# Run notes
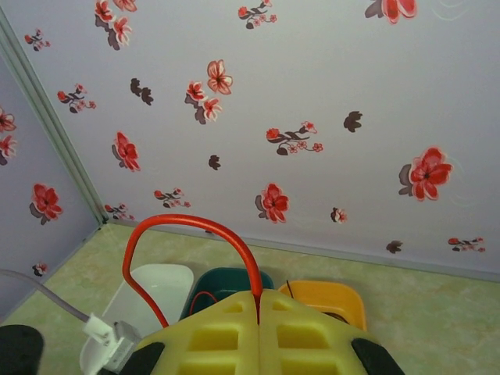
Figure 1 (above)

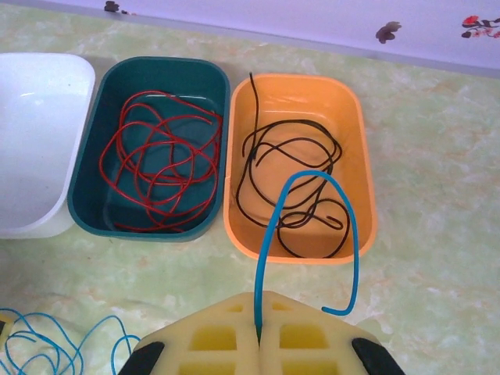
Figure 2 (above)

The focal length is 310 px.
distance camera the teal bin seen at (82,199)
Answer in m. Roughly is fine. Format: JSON {"estimate_m": 0.34}
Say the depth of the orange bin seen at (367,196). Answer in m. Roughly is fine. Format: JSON {"estimate_m": 0.34}
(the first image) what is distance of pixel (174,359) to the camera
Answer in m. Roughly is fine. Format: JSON {"estimate_m": 0.06}
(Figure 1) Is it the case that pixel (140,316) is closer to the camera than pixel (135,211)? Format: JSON {"estimate": true}
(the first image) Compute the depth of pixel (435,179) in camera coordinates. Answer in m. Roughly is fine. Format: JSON {"estimate_m": 0.58}
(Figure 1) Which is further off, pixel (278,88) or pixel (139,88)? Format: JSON {"estimate": "pixel (139,88)"}
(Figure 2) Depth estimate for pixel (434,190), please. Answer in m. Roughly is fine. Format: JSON {"estimate_m": 0.41}
